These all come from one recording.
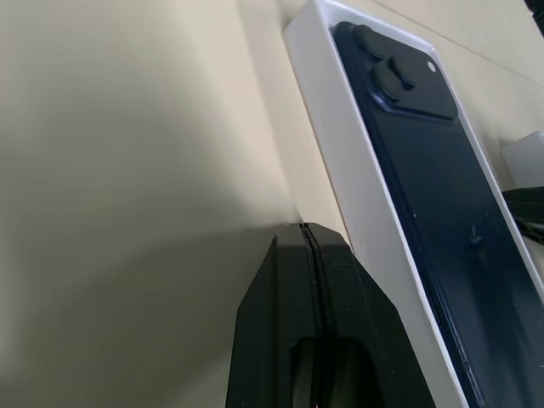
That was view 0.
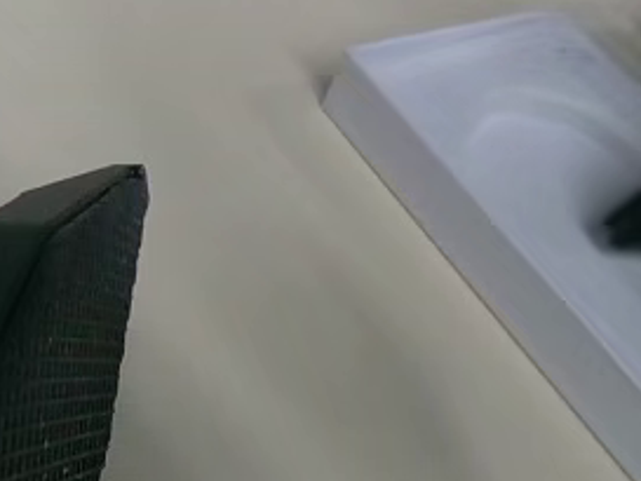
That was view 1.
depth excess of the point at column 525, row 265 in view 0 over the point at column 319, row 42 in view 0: 0.9 inches
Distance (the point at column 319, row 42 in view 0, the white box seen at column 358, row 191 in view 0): 2.4 inches
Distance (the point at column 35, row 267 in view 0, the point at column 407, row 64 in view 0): 5.9 inches
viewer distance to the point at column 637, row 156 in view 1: 10.5 inches
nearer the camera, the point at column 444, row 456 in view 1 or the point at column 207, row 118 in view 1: the point at column 444, row 456 in view 1
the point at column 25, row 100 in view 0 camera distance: 3.1 inches
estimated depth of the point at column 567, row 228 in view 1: 9.5 inches
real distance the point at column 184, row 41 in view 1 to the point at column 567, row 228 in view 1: 4.5 inches
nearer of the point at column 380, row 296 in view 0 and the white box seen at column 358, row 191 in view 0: the point at column 380, row 296 in view 0
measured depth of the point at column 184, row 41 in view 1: 9.8 inches
